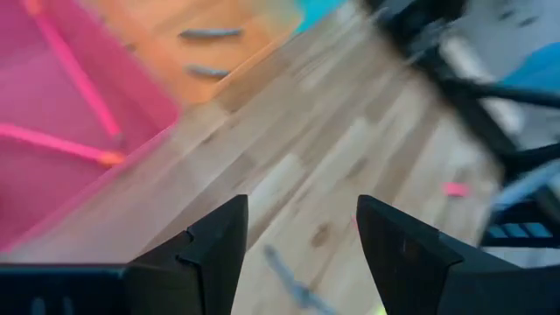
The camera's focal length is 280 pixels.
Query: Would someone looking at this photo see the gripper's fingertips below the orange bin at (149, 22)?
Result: Yes.
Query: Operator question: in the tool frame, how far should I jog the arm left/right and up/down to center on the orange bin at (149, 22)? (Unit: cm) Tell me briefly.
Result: You'd move 17.6 centimetres left and 9.7 centimetres up.
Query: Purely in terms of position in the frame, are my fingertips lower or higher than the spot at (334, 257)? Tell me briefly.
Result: The fingertips are higher in the frame.
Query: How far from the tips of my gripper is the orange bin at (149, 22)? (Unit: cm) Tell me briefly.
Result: Looks like 35.3 centimetres.
